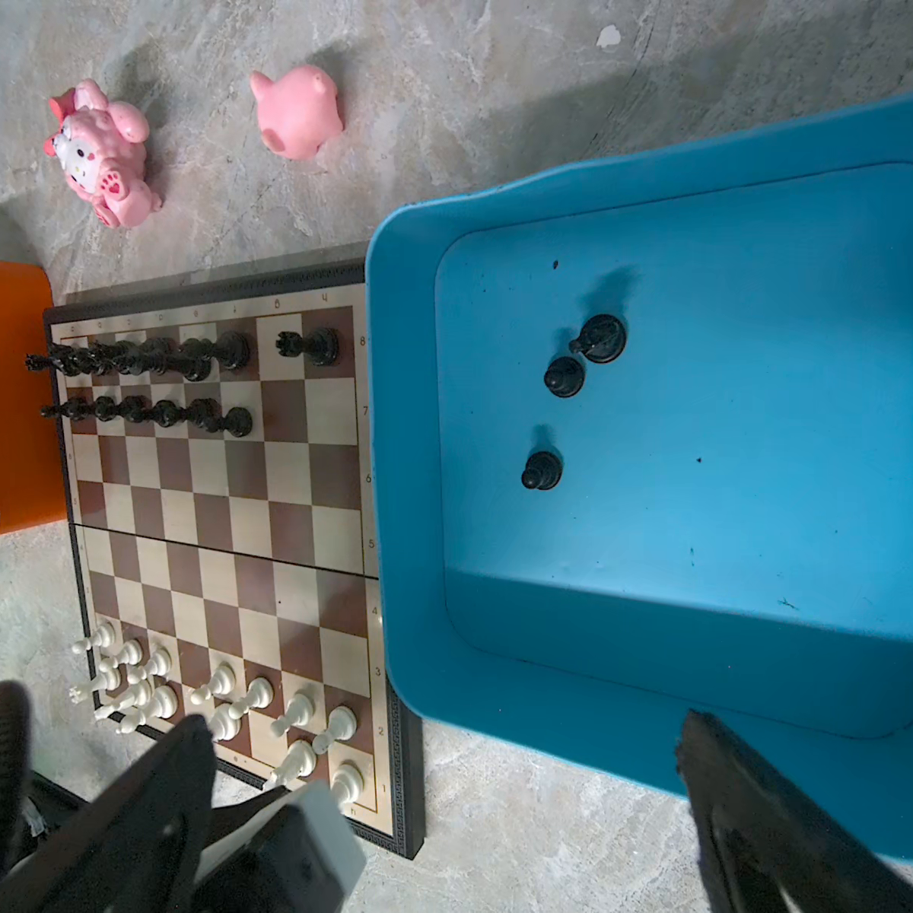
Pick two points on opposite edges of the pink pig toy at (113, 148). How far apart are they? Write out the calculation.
Actual size ≈ 5.6 cm
Edges: (67, 181), (147, 124)
Apparent size = √((147 − 67)² + (181 − 124)²) = 98 px
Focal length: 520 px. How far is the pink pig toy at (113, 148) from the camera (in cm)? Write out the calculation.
Depth = focal length × actual size / apparent size = 520 × 5.6 / 98 = 29.7 cm
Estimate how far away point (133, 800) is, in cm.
7.2
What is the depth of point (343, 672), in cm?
27.4
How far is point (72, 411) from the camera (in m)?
0.342
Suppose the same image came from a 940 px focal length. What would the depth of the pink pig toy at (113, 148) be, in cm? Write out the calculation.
Depth = focal length × actual size / apparent size = 940 × 5.6 / 98 = 53.7 cm
